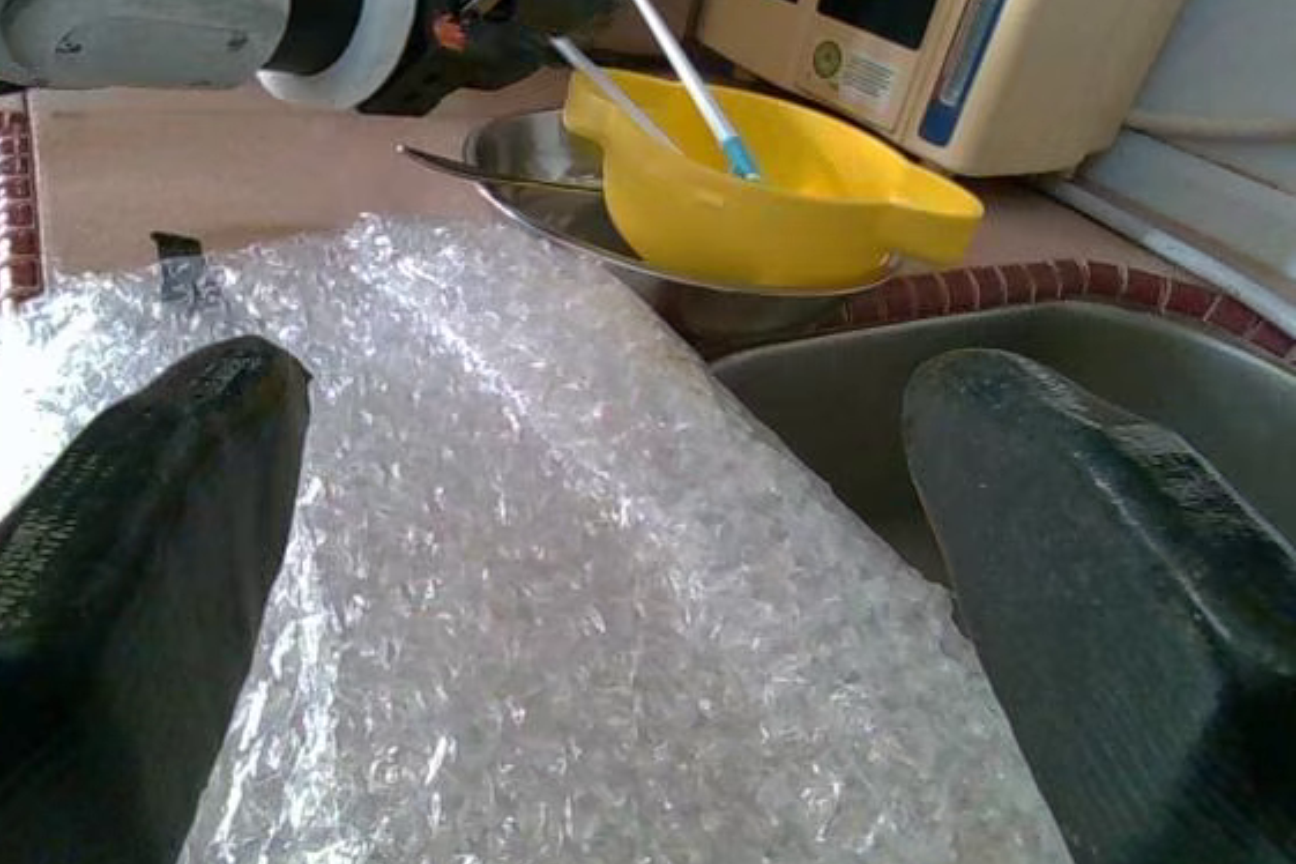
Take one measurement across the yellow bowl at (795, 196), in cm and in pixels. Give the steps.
True size ≈ 11.9 cm
Endpoints: (604, 165), (976, 227)
Size in the image = √((976 - 604)² + (227 - 165)²) = 377 px
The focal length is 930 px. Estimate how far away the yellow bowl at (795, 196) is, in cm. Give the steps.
Distance = focal length · true size / size in the image = 930 · 11.9 / 377 = 29.4 cm
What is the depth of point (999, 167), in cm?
45.2
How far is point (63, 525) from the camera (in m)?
0.064
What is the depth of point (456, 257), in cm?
26.9
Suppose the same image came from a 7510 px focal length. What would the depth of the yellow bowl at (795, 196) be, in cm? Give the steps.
Distance = focal length · true size / size in the image = 7510 · 11.9 / 377 = 237.1 cm
